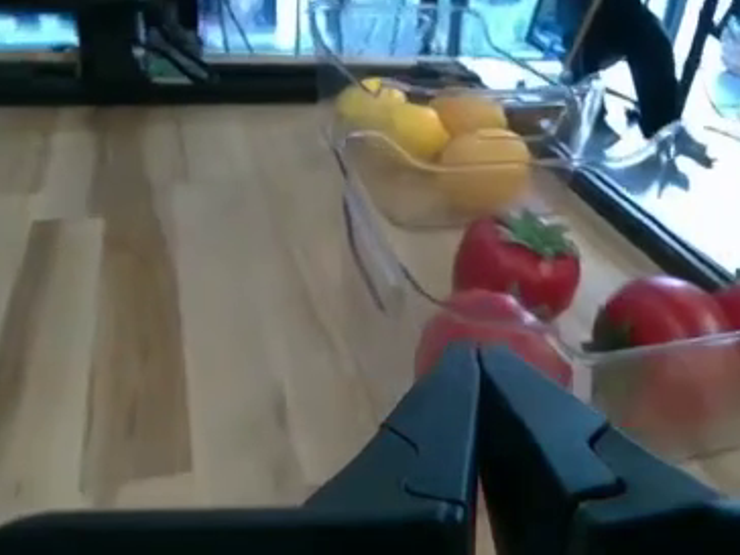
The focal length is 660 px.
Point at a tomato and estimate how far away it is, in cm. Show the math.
Pixel: (517, 253)
Edge pixels: (462, 240), (578, 279)
Span in pixels = √((578 − 462)² + (279 − 240)²) = 122 px
Actual span ≈ 6.5 cm
Depth = focal length × actual span ÷ span in pixels = 660 × 6.5 ÷ 122 = 35.2 cm
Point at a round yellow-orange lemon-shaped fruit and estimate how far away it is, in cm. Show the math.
Pixel: (484, 157)
Edge pixels: (440, 171), (529, 171)
Span in pixels = 529 − 440 = 89 px
Actual span ≈ 6.8 cm
Depth = focal length × actual span ÷ span in pixels = 660 × 6.8 ÷ 89 = 50.4 cm
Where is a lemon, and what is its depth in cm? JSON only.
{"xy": [366, 100], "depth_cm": 53.1}
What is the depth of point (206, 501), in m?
0.265
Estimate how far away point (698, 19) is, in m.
3.116
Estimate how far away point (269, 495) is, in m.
0.272
